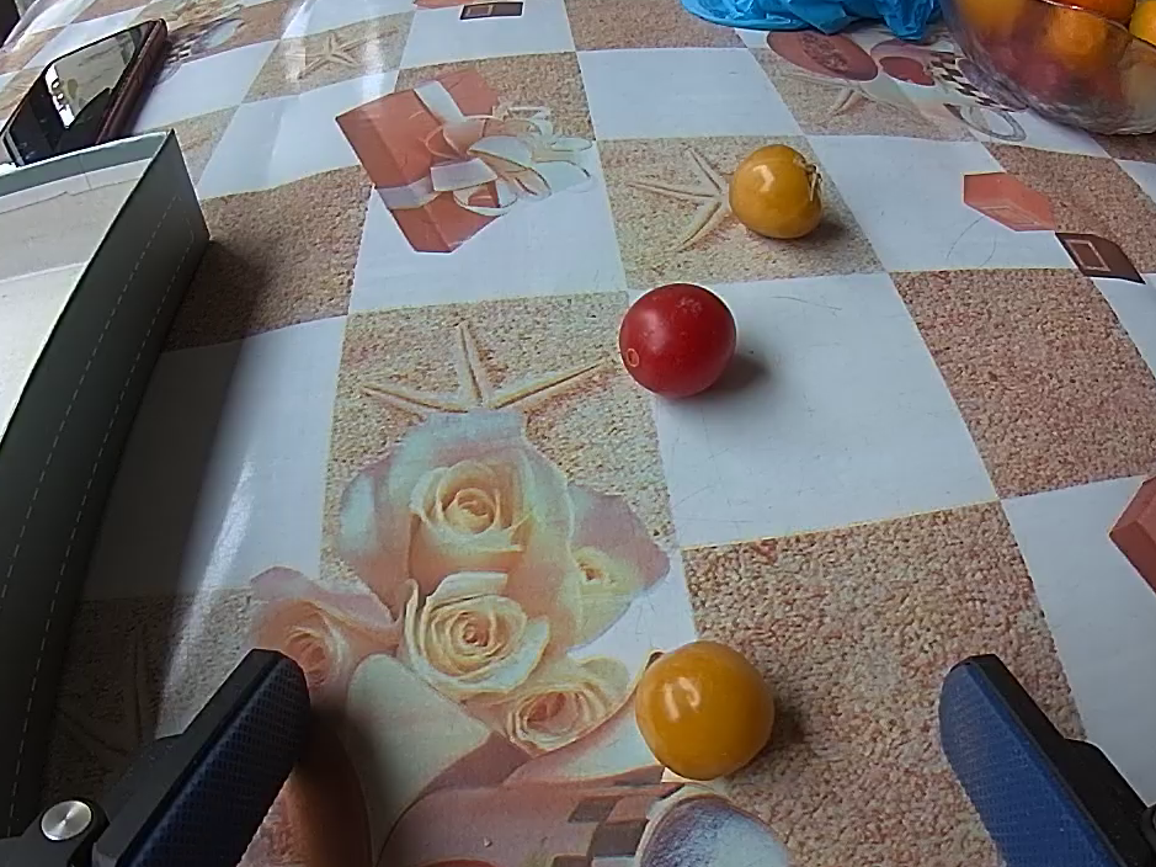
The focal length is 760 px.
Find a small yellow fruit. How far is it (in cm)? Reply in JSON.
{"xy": [704, 707], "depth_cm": 9.7}
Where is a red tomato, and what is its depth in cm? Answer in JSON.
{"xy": [677, 340], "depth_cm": 13.9}
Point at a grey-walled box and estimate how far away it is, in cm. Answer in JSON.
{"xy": [49, 439], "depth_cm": 11.2}
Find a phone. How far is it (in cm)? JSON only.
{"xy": [80, 91], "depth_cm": 24.9}
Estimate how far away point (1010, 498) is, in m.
0.137
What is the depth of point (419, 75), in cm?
24.1
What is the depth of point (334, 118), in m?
0.224
